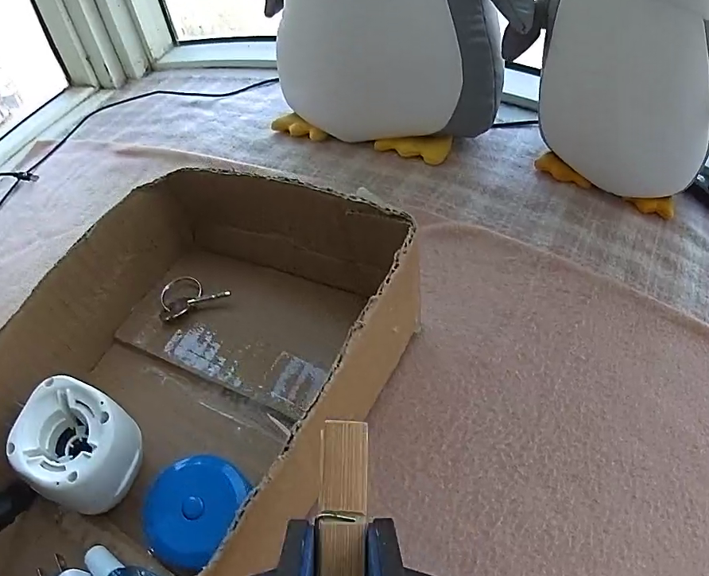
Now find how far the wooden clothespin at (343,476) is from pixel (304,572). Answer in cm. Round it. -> 3
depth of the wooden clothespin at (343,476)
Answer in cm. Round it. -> 11
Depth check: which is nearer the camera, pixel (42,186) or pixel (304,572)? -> pixel (304,572)
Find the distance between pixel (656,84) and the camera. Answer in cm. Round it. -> 24
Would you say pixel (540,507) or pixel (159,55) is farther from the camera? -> pixel (159,55)
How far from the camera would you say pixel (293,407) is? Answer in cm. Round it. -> 22
